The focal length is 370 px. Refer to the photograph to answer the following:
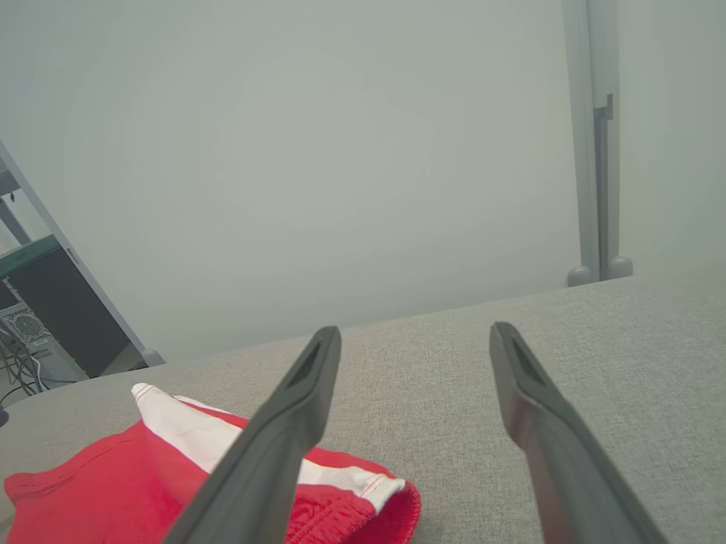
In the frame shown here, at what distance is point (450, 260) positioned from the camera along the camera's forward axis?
24.88 inches

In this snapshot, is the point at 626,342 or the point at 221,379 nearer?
the point at 626,342

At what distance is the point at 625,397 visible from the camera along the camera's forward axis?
209 mm

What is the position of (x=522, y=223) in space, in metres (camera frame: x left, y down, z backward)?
(-0.257, -0.079, -0.577)

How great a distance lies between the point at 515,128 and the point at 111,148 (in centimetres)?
65.1

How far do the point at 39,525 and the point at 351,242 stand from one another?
0.49 m

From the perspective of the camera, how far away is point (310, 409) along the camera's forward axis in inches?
3.20

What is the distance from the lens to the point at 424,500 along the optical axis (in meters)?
0.20

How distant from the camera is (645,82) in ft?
1.50

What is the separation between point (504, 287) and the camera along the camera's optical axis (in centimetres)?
63.4

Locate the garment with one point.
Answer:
[101, 491]

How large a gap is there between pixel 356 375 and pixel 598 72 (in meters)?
0.51

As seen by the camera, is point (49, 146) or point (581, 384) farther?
point (49, 146)

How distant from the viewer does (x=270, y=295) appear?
0.74 meters

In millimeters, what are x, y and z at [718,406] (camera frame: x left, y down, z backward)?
(-197, 75, -181)

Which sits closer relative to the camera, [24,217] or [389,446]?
[389,446]

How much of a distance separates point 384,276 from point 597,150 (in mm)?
393

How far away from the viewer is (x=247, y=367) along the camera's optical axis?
424 mm
